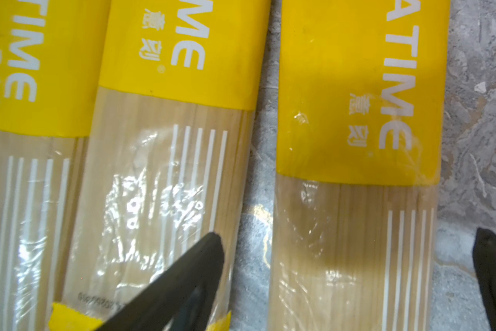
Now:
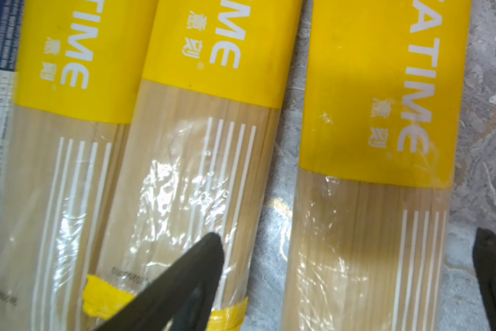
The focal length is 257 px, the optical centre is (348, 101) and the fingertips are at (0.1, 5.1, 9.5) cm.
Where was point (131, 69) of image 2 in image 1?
[86, 76]
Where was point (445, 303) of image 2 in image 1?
[437, 301]
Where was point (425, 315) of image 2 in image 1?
[416, 317]
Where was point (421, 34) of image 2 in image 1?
[399, 22]
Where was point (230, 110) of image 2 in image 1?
[197, 115]
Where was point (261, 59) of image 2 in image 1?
[229, 58]
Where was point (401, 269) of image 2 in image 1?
[389, 272]
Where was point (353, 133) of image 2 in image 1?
[331, 133]
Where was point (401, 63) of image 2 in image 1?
[378, 54]
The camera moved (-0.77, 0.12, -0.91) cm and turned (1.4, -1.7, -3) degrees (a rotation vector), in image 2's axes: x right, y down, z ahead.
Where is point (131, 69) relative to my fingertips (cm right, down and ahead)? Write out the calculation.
Match in image 1: (86, 76)
Lens distortion: small
Corrected for the turn = (86, 76) rotated by (-1.4, 1.7, 3) degrees = (103, 70)
Shift in x = 103 - 131 = -28 px
Pixels from centre = 103 - 348 = -245 px
Depth = (focal length * move right - pixels from centre * move ahead) / shift = (257 * (-0.77) - (-245) * (-0.91)) / (-28) = (-197.89 - 222.95) / (-28) = -420.84 / (-28) = 15.0 cm
Right of the camera ≈ -12.6 cm
Down from the camera ≈ -1.7 cm
Offset = (right, down, depth) - fingertips = (-12.6, -1.7, 15.0) - (0.1, 5.1, 9.5) = (-12.7, -6.8, 5.5) cm
Is that point where the fingertips would close? no
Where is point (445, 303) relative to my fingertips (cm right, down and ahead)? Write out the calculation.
Match in image 1: (437, 301)
Lens distortion: small
Corrected for the turn = (437, 301) rotated by (-1.4, 1.7, 3) degrees = (436, 318)
Shift in y = 318 - 303 = 15 px
Pixels from centre = 318 - 101 = 217 px
Depth = (focal length * move down - pixels from centre * move ahead) / shift = (257 * 0.12 - 217 * (-0.91)) / 15 = (30.84 - (-197.47)) / 15 = 228.31 / 15 = 15.2 cm
Right of the camera ≈ 5.8 cm
Down from the camera ≈ 11.2 cm
Offset = (right, down, depth) - fingertips = (5.8, 11.2, 15.2) - (0.1, 5.1, 9.5) = (5.7, 6.1, 5.7) cm
Is that point where the fingertips would close? no
